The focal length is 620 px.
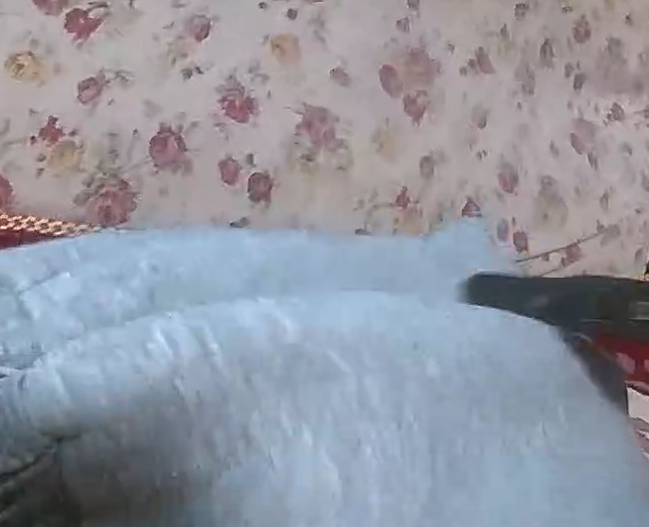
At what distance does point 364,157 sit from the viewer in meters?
0.46

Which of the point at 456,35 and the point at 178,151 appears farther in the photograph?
the point at 456,35

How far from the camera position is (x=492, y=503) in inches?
5.86

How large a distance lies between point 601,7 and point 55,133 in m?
0.58

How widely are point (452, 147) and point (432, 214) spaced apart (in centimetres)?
6.3

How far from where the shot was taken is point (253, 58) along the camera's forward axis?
0.41m

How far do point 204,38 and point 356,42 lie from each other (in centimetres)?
12.0

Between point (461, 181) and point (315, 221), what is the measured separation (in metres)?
0.15

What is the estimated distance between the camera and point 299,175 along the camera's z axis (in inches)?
16.96

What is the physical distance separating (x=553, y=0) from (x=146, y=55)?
421 mm

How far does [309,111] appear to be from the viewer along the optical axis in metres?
0.43

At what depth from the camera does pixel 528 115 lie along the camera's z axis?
570mm

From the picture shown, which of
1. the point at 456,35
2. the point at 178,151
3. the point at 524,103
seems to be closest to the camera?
the point at 178,151

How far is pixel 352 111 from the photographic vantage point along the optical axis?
453 mm

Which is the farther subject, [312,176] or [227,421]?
[312,176]

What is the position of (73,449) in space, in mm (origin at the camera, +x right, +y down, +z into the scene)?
(-47, 34, 106)

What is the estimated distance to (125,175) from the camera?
1.206 feet

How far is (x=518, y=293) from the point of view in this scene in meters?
0.23

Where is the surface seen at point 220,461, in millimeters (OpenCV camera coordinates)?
(-21, 40, 120)

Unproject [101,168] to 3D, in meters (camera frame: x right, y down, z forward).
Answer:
(-0.134, -0.062, 0.359)

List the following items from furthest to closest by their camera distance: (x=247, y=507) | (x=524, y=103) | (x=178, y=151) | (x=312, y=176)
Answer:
(x=524, y=103) → (x=312, y=176) → (x=178, y=151) → (x=247, y=507)

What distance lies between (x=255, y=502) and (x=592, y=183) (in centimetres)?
60.0
